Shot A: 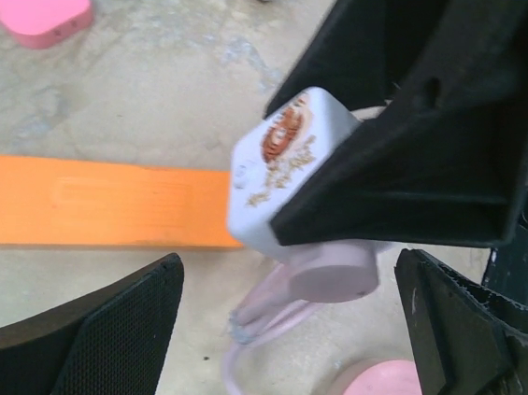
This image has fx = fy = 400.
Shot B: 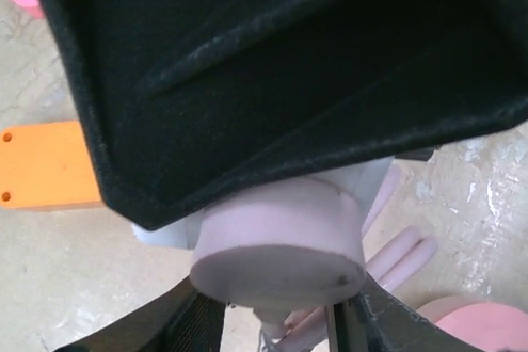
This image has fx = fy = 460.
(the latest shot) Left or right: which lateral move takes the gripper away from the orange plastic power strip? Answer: right
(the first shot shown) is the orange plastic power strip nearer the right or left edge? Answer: left
